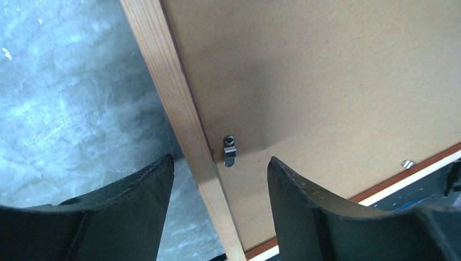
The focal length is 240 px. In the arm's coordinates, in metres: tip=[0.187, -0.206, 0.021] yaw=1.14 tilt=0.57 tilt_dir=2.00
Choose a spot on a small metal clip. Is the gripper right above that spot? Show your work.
Small metal clip: pixel (229, 141)
Spot straight below the gripper: (216, 154)
Gap right in the image ~ 0.008 m
Gap up in the image ~ 0.009 m
Image right, in the arm's axes = (cos(yaw), sin(yaw)) = (cos(1.14), sin(1.14)) = (0.418, 0.909)
Image up, in the arm's axes = (-sin(yaw), cos(yaw)) = (-0.909, 0.418)
Move = gap right * image right + gap up * image up = 0.008 * (0.418, 0.909) + 0.009 * (-0.909, 0.418) = (-0.005, 0.011) m
New position = tip + move = (0.187, -0.206) + (-0.005, 0.011) = (0.182, -0.195) m
Distance to move = sqrt((-0.005)**2 + 0.011**2) = 0.012 m
Lined up (within 0.02 m)? 0.012 < 0.02, so yes
